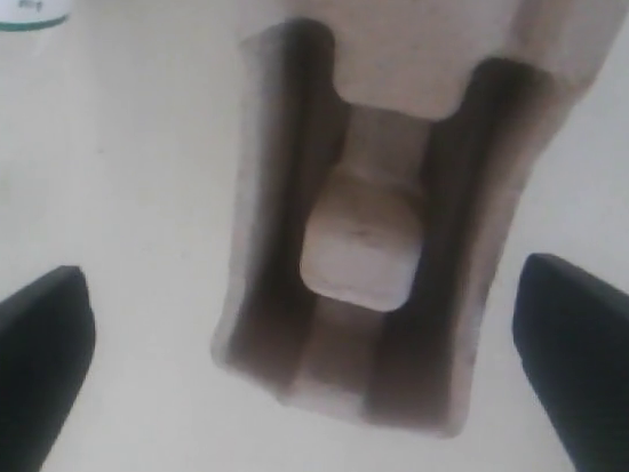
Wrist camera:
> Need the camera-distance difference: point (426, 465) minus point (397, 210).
~3.4 inches
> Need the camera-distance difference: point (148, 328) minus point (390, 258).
~3.8 inches
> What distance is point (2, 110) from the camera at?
~7.5 inches
